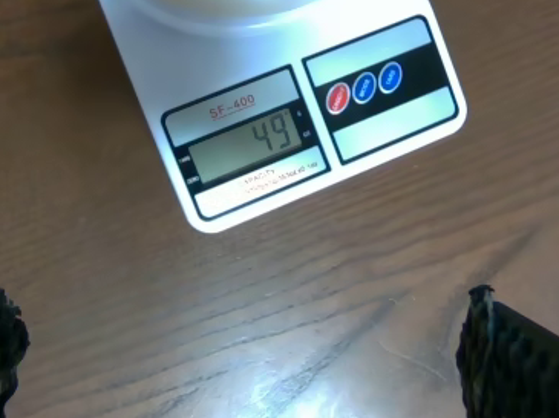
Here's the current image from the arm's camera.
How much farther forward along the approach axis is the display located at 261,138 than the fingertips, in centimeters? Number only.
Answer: 15.1
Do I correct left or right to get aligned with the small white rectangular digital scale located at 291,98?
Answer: right
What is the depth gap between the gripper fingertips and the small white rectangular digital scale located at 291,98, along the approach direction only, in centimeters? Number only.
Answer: 16.1
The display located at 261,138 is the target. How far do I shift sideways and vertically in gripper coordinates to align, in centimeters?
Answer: 0.8 right, 2.9 down
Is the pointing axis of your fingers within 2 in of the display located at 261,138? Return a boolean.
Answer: True
